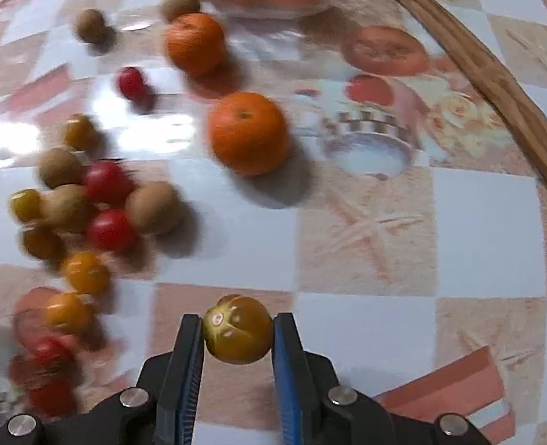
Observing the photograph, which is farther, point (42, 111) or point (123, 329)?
point (42, 111)

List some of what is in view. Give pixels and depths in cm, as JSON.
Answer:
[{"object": "curved wooden strip", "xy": [518, 110], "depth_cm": 16.6}, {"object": "yellow cherry tomato", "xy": [237, 329], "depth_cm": 11.1}]

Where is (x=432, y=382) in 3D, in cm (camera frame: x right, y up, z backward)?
(7.3, -7.1, -14.6)

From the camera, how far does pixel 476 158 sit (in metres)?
0.173

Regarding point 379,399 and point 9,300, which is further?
point 9,300

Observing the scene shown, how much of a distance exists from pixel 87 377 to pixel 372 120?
19.7cm

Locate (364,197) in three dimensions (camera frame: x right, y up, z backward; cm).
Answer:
(4.3, 1.2, -17.3)

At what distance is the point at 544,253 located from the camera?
15.6cm

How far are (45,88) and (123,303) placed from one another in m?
0.167

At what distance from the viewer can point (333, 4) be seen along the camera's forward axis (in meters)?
0.192

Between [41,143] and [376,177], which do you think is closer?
[376,177]

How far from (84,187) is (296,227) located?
0.353 feet

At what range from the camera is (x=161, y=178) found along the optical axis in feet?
0.609

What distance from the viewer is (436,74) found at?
7.44 inches

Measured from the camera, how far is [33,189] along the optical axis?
0.176 m

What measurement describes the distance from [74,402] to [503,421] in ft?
0.708

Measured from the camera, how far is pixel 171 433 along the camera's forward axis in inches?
2.55

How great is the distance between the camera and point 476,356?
5.80 inches
